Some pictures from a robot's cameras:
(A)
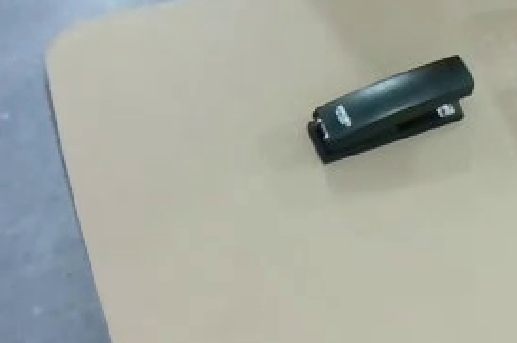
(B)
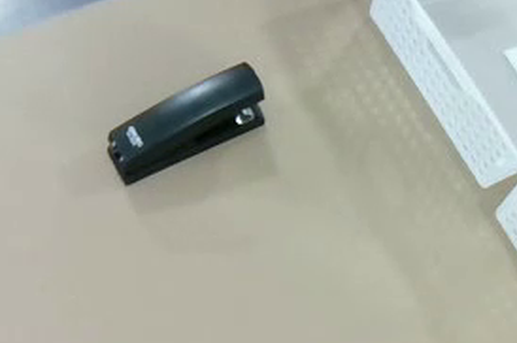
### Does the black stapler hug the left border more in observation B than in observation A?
Yes

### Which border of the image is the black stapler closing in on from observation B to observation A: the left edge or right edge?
Right edge

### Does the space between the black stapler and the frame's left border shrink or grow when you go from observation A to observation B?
Shrink

